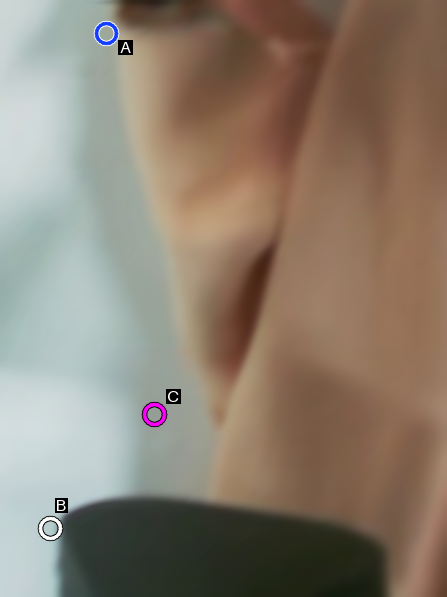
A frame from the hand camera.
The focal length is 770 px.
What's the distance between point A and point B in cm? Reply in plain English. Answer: The actual distance between point A and point B is close to 12.1 cm.
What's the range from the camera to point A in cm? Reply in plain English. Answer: Point A is at a depth of 14.6 cm.
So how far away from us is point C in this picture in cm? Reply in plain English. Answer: From where the picture was taken, point C is about 17.9 cm away.
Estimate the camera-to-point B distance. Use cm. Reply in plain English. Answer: Point B sits 19.4 cm from the camera.
